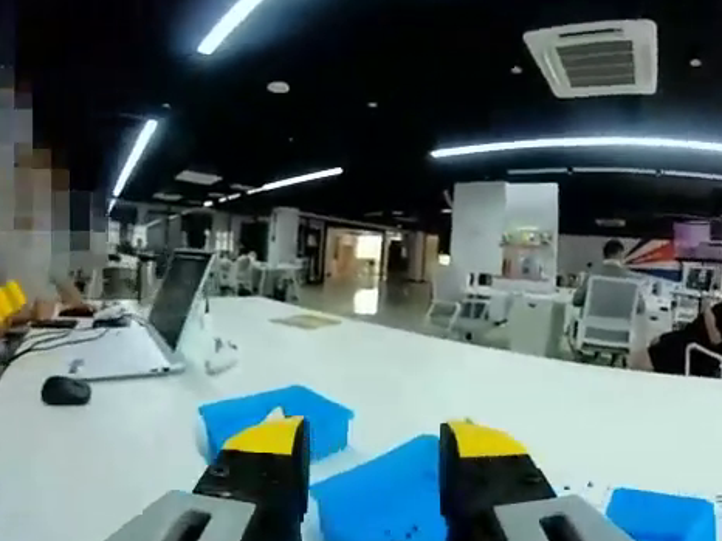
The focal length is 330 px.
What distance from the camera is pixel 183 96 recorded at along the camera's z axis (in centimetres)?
286.4

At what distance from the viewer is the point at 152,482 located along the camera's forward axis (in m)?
0.239

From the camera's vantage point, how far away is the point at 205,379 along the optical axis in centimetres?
55.6

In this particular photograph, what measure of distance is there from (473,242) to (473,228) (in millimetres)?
204

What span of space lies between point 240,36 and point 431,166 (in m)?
3.324

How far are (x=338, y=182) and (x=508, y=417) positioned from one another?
4609 mm

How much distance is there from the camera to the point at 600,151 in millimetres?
3174

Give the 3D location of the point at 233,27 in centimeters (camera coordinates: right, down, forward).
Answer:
(-91.0, -169.3, 169.6)

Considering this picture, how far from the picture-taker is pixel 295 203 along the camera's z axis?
16.011 ft

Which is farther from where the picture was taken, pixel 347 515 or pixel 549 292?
pixel 549 292

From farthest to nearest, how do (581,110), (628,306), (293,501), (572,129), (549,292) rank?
(549,292) → (572,129) → (581,110) → (628,306) → (293,501)

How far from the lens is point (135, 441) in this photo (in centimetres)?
30.3

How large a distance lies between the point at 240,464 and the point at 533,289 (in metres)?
3.948

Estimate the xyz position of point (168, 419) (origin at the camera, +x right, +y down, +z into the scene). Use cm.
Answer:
(-28.1, 21.5, 38.0)

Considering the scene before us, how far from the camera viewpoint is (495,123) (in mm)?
3039

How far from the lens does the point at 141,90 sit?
101.33 inches

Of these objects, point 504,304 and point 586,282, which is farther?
point 504,304

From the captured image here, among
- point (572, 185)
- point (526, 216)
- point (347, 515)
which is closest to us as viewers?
point (347, 515)

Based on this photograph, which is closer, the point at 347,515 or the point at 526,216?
the point at 347,515

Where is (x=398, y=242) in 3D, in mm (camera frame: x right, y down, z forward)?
(548, -404, 4714)

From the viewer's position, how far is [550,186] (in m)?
3.500

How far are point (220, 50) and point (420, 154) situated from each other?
290.6cm

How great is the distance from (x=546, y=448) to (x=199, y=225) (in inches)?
216.57
